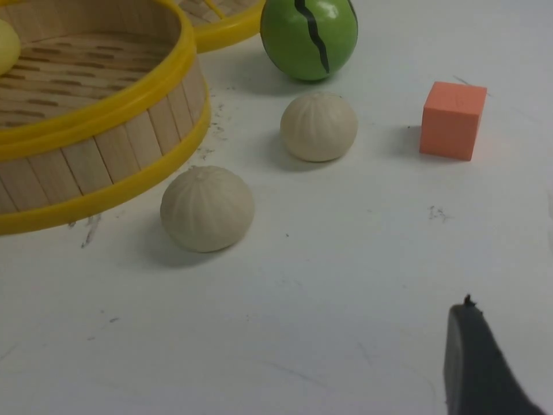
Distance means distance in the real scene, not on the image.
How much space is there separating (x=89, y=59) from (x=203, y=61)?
0.301 ft

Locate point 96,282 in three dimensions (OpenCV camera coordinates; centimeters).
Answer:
(-9.8, 4.1, 29.4)

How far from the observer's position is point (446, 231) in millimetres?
290

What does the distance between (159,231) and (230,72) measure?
18.4cm

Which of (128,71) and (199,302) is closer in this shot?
(199,302)

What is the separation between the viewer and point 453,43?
1.453ft

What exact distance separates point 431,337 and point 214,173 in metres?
0.142

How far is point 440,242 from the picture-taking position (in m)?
0.285

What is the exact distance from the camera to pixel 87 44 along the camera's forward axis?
1.471ft

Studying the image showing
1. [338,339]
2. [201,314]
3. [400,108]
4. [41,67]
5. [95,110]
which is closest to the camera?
[338,339]

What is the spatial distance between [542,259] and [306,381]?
14.1cm

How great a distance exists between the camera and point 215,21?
0.473 metres

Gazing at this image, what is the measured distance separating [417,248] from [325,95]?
118mm

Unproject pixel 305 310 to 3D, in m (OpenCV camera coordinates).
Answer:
(0.015, 0.052, 0.263)

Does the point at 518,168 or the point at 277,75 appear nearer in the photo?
the point at 518,168

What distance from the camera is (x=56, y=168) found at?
0.307 meters

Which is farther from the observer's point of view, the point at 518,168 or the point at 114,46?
the point at 114,46

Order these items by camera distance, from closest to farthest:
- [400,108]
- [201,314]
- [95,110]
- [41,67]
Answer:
[201,314]
[95,110]
[400,108]
[41,67]

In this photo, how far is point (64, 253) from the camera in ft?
1.028

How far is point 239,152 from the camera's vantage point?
1.198ft

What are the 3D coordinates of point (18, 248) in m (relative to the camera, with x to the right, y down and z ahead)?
(-0.151, 0.024, 0.322)

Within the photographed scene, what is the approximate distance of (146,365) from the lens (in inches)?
9.95

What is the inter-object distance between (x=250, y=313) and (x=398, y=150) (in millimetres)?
156
